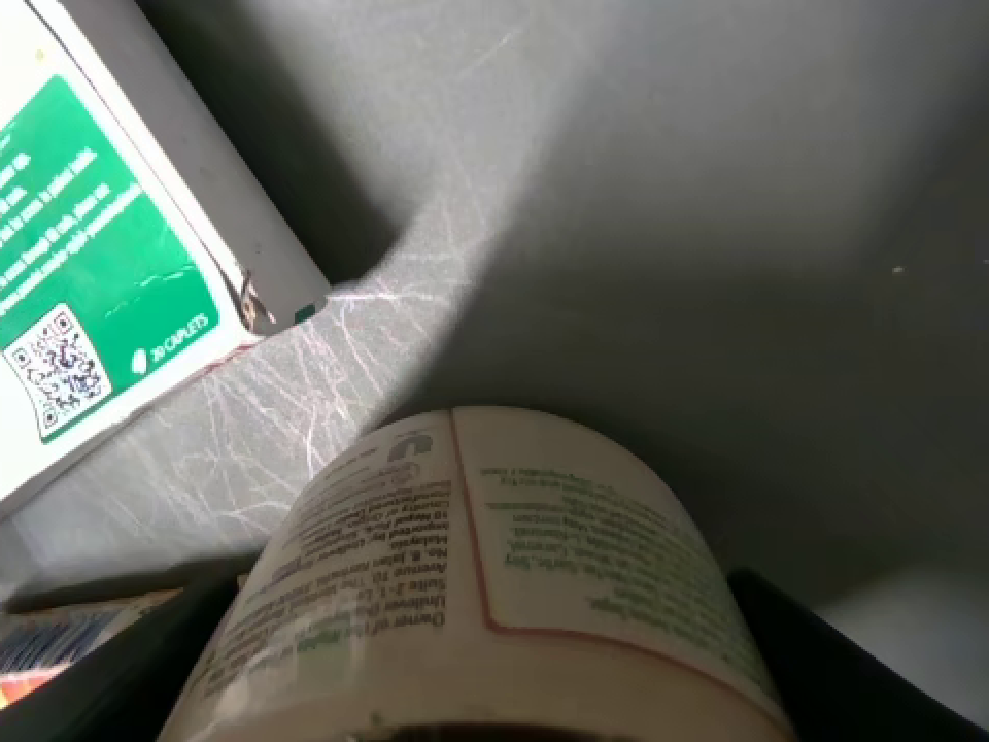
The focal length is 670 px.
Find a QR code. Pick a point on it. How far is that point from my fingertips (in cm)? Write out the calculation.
Where the fingertips would meet: pixel (462, 608), depth ≈ 9.5 cm
QR code: pixel (54, 359), depth ≈ 8.6 cm
Ahead = object depth - fingertip depth = 8.6 - 9.5 = -0.9 cm
Right of the fingertips ≈ -5.3 cm
Down from the fingertips ≈ -3.5 cm
Straight-line distance = √(ahead² + right² + down²) = √((-0.9)² + (-5.3)² + (-3.5)²) = 6.4 cm
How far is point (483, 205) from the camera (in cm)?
9.3
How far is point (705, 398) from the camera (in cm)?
9.7
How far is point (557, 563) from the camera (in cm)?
6.5
